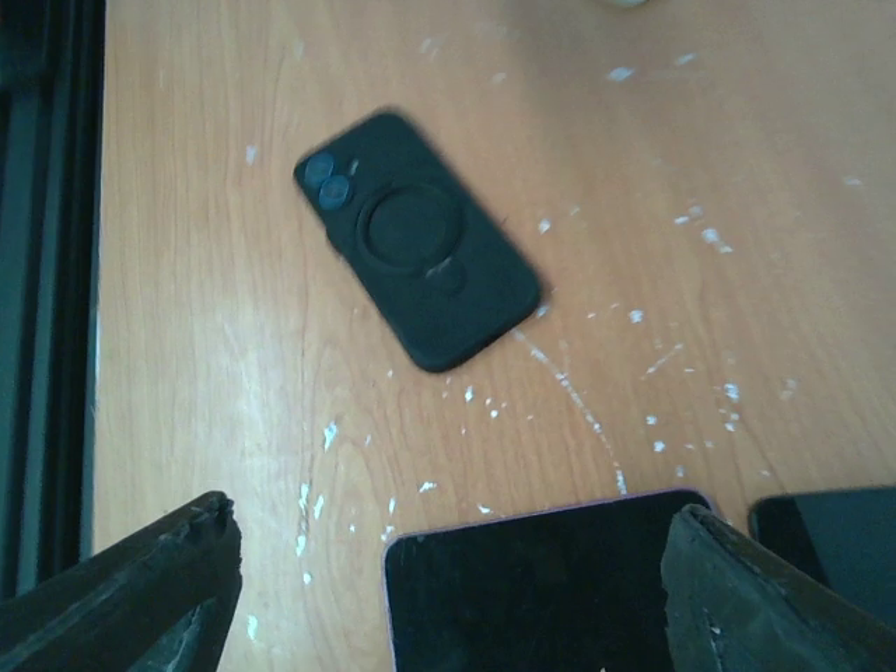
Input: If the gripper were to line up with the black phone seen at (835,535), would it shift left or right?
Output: right
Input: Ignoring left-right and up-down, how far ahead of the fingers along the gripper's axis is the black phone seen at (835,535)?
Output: 9.4 centimeters
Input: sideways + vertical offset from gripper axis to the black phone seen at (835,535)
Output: 16.0 centimeters right / 10.7 centimeters down
